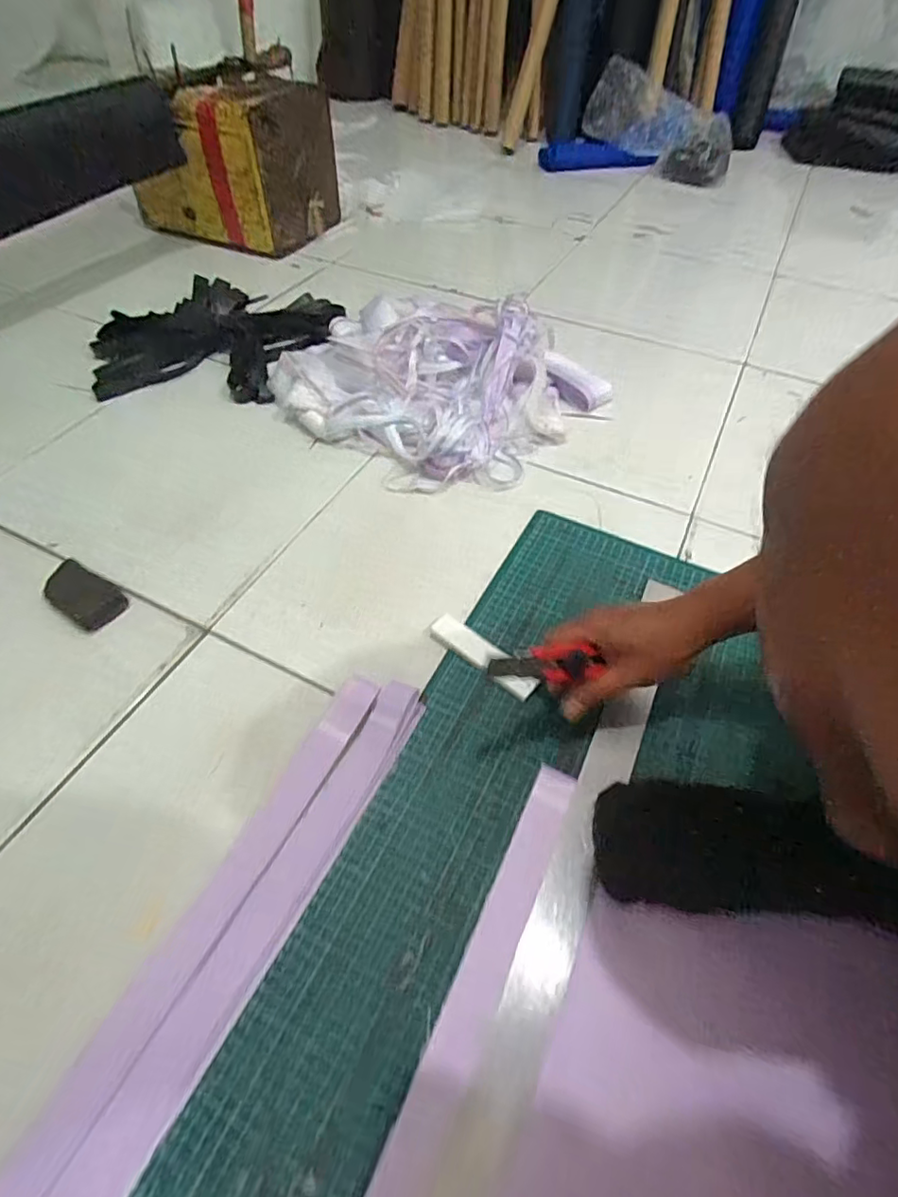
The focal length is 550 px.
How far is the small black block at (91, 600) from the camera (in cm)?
57.0
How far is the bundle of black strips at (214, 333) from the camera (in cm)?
86.8
